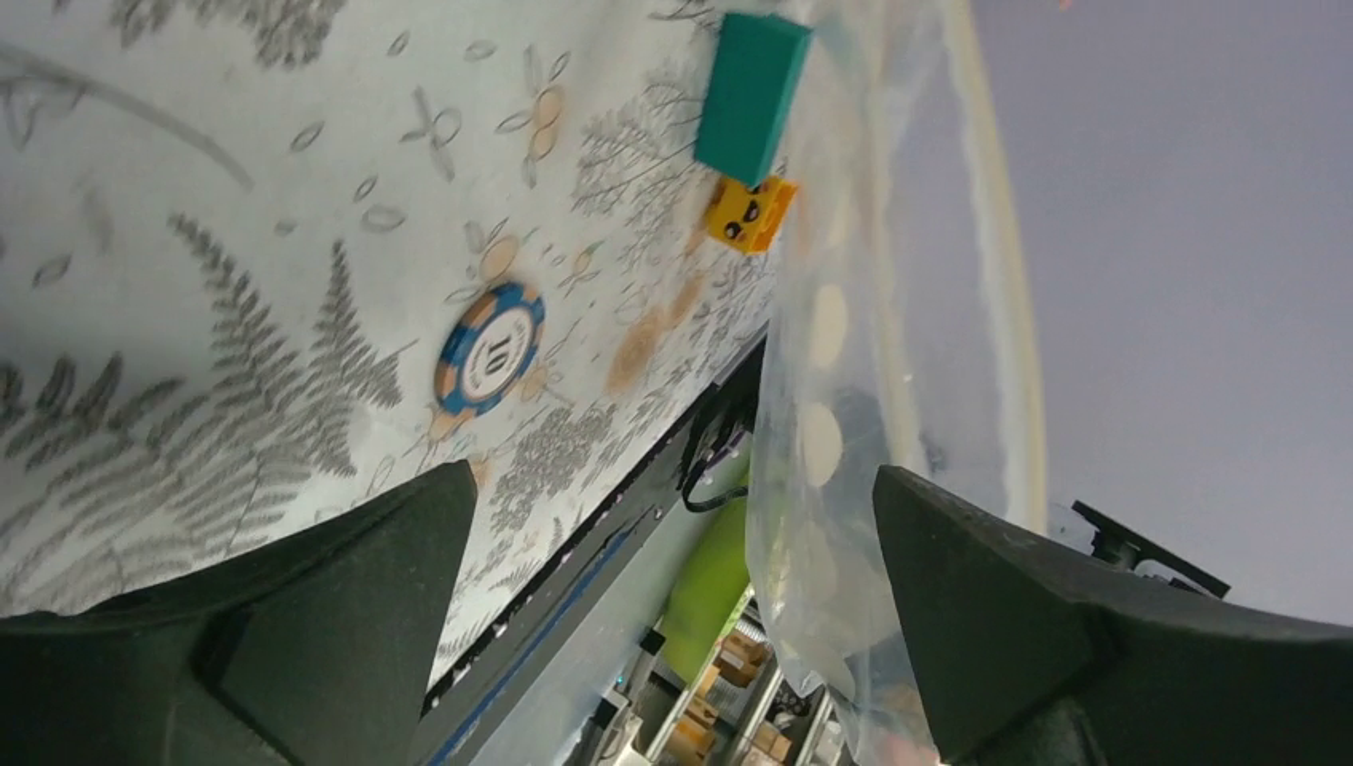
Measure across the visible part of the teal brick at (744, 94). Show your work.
True size ≈ 2.7 cm
Endpoints: (709, 84), (788, 108)
Size in pixels = √((788 − 709)² + (108 − 84)²) = 83 px
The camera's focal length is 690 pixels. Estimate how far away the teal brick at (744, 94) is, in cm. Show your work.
Distance from the camera = focal length × true size ÷ size in pixels = 690 × 2.7 ÷ 83 = 22.4 cm
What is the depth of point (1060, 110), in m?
0.620
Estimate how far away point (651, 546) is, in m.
0.563
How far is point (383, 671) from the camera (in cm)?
10.4
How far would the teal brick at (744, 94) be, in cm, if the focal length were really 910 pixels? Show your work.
Distance from the camera = focal length × true size ÷ size in pixels = 910 × 2.7 ÷ 83 = 29.6 cm
